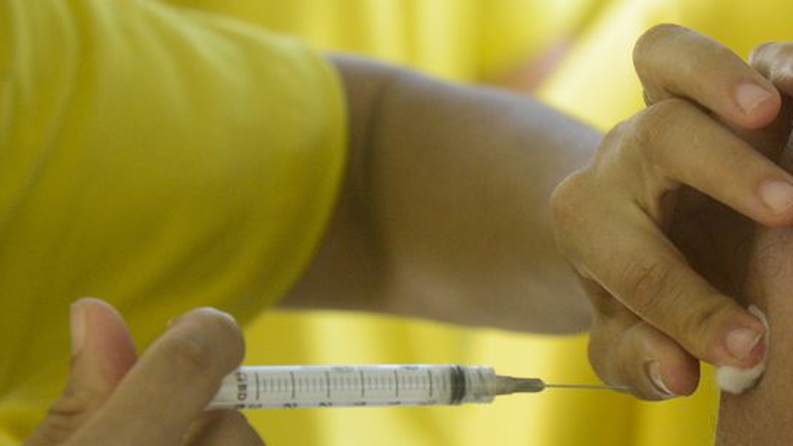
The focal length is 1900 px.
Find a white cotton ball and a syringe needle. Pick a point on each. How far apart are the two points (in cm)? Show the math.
White cotton ball: at (745, 375), depth ≈ 39.6 cm
Syringe needle: at (540, 386), depth ≈ 44.8 cm
Gap across the image ≈ 4.3 cm
Depth gap = 44.8 - 39.6 = 5.2 cm
Total distance = √(gap across the image² + depth gap²) = √(4.3² + 5.2²) = 6.7 cm
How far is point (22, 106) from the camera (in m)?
0.503
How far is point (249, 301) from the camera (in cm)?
56.3
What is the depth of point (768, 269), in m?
0.401
